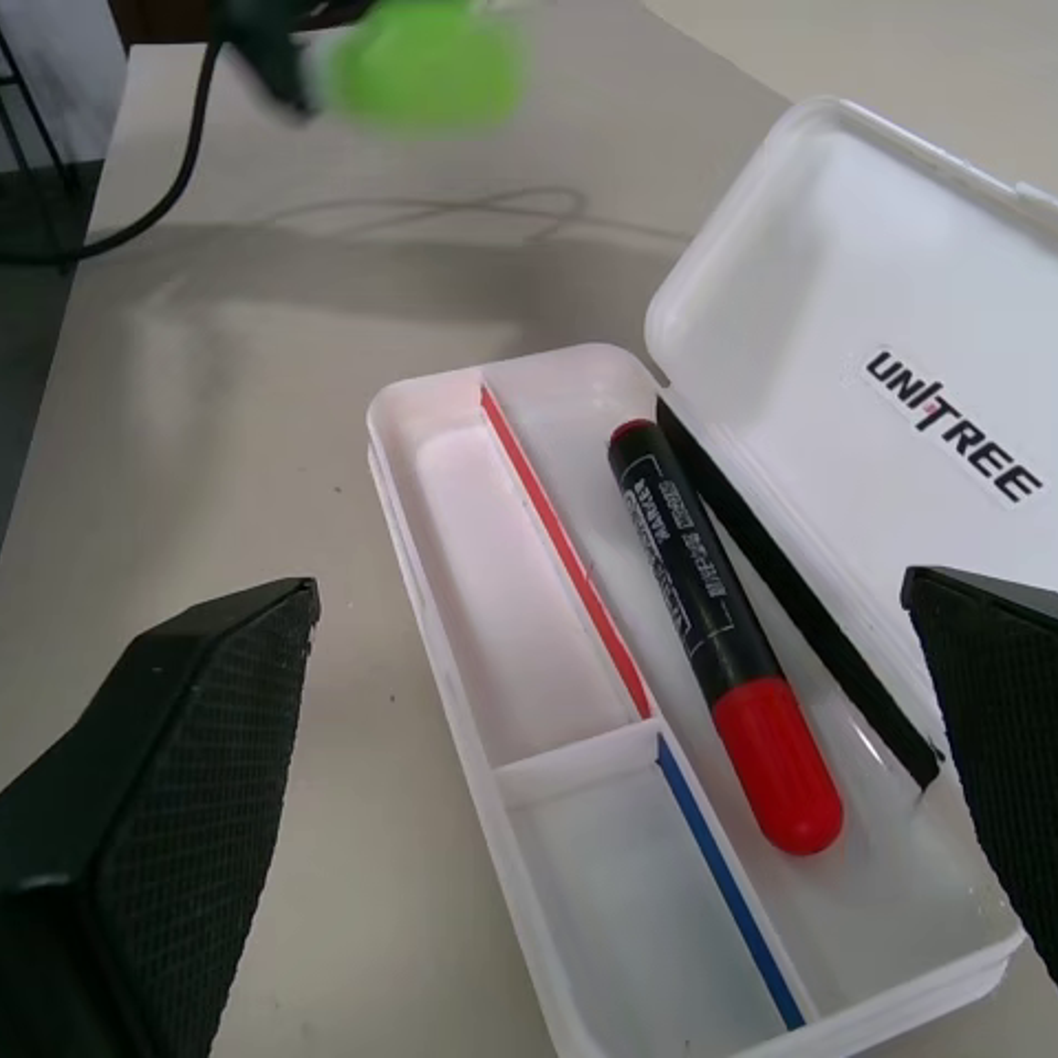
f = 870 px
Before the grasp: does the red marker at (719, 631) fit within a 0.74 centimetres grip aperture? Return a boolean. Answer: False
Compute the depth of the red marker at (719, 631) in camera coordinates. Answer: Roughly 19.1 centimetres from the viewpoint.
